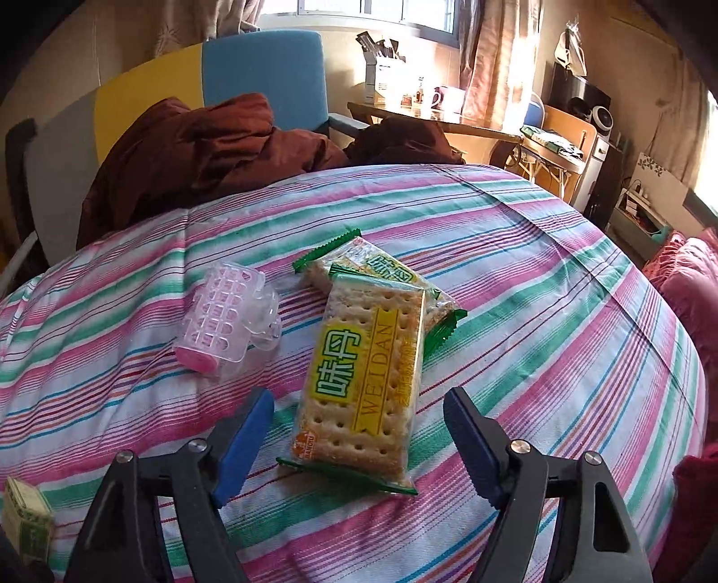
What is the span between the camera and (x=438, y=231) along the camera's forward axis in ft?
0.797

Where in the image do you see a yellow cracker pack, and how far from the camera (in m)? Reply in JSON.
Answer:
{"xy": [364, 359], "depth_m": 0.118}

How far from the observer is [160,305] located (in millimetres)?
166

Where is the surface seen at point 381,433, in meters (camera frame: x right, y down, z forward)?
(0.009, 0.047, 0.101)

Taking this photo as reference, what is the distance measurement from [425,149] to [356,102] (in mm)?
844

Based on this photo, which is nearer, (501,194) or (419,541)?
(419,541)

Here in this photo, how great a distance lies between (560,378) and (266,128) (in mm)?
393

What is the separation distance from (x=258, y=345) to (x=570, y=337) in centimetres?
21.6

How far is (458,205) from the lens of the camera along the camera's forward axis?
0.285 meters

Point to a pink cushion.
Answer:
(687,287)

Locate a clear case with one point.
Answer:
(220, 323)

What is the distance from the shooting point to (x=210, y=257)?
20.6cm

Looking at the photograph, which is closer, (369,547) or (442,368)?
(369,547)

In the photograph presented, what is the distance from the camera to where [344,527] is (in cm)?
9.0

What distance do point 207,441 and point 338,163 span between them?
0.409 meters

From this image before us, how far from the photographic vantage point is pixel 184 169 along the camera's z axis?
223mm

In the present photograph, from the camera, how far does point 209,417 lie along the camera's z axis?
121 mm

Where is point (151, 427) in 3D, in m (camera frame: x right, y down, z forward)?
(-0.113, 0.061, 0.110)

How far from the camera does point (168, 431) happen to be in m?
0.111

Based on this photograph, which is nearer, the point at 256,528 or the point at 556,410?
the point at 256,528
